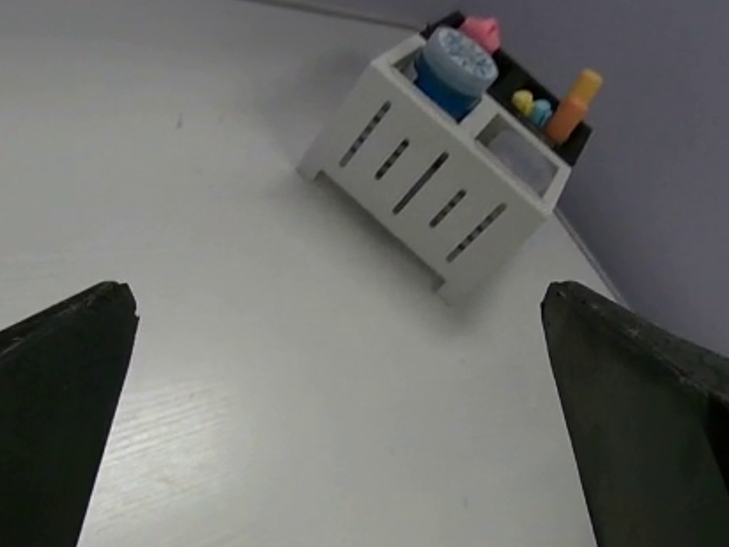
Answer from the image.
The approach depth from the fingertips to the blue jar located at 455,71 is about 35.4 centimeters.
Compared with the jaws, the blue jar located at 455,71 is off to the right.
